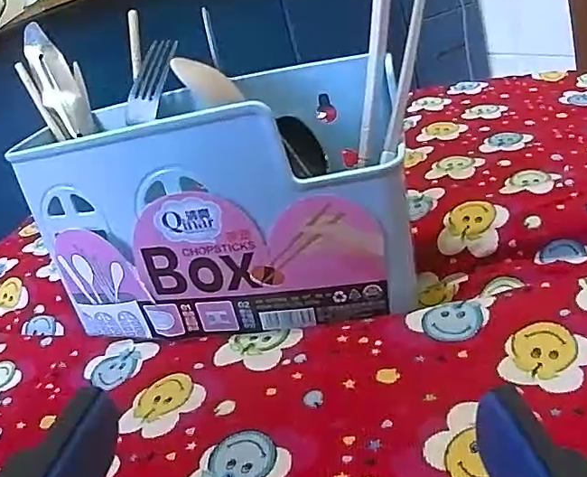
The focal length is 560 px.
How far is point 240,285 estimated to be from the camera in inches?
9.94

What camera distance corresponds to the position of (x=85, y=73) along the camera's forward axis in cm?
79.3

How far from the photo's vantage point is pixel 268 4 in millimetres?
1001

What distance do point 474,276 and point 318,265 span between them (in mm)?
92

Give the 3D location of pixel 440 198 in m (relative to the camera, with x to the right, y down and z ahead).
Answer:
(0.087, -0.024, 0.320)

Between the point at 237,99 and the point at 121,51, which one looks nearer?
the point at 237,99

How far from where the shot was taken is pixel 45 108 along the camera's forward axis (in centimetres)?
29.1

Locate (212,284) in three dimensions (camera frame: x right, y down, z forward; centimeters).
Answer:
(-3.7, 2.1, 25.4)

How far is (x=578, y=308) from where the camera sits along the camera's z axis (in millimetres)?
207

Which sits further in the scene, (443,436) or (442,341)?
(442,341)

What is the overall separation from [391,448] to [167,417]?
97 millimetres

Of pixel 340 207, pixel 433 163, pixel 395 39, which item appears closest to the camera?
pixel 340 207

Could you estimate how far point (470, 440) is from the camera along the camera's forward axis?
17.0 centimetres

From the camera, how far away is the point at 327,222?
234 millimetres

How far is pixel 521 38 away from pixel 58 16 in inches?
50.63

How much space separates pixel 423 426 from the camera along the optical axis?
0.599 feet

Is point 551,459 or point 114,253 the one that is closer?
point 551,459

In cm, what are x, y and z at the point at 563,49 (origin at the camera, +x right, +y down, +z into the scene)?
(77.1, -54.5, 139.0)

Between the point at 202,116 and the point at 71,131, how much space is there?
0.389 feet

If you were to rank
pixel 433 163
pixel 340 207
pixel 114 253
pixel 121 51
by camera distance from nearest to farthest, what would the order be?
pixel 340 207 < pixel 114 253 < pixel 433 163 < pixel 121 51

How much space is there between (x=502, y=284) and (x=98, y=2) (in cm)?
76.5

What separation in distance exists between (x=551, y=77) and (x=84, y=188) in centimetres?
43.4

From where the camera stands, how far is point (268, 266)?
0.808 ft
